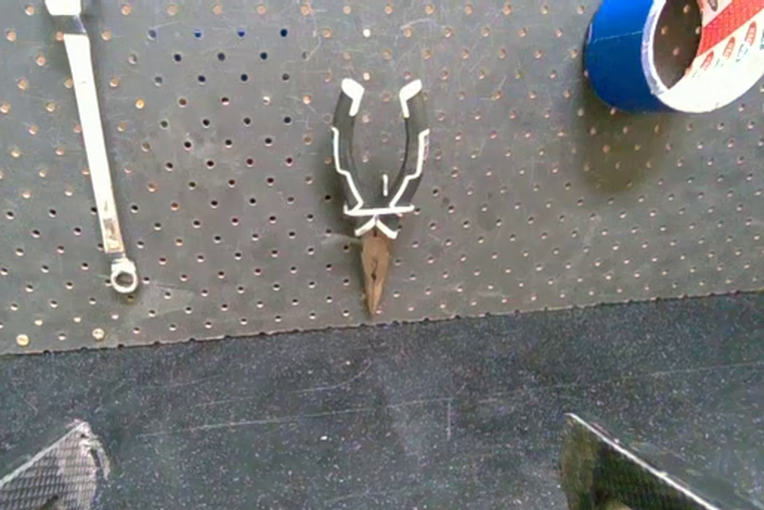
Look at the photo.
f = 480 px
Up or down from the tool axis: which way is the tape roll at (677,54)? up
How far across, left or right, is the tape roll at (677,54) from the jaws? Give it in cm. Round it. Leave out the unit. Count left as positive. -23
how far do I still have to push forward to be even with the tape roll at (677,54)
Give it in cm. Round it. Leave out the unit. 31
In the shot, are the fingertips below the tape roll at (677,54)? yes
